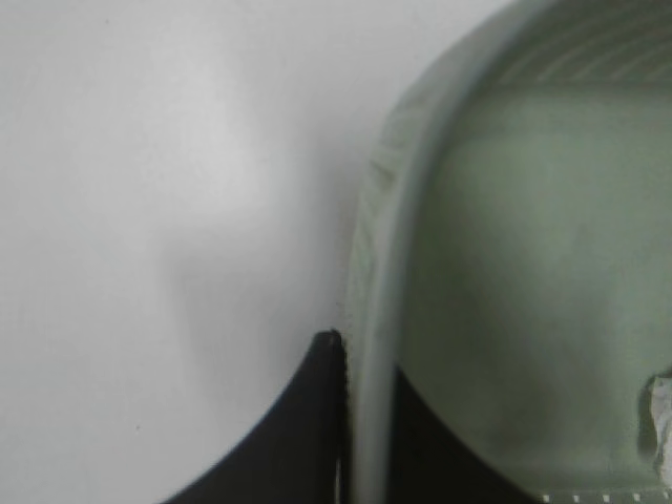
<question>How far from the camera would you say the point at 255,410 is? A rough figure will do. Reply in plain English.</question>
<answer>23 cm from the camera.</answer>
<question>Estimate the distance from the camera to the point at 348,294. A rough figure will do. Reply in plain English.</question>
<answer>That's 23 cm.</answer>
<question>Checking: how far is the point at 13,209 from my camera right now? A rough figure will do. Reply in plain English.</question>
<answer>21 cm, roughly.</answer>
